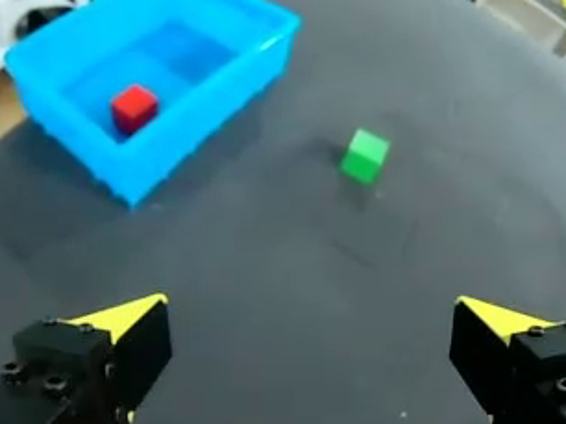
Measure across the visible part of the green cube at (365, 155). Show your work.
True size ≈ 4.6 cm
Opposite edges: (353, 181), (376, 134)
Apparent size = √((376 − 353)² + (181 − 134)²) = 52 px
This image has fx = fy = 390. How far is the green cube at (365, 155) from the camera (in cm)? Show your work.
Distance = focal length × true size / apparent size = 390 × 4.6 / 52 = 34.5 cm
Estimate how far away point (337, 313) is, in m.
0.26
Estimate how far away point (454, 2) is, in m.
0.70
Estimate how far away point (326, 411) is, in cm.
21.4
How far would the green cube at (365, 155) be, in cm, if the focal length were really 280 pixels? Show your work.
Distance = focal length × true size / apparent size = 280 × 4.6 / 52 = 24.8 cm
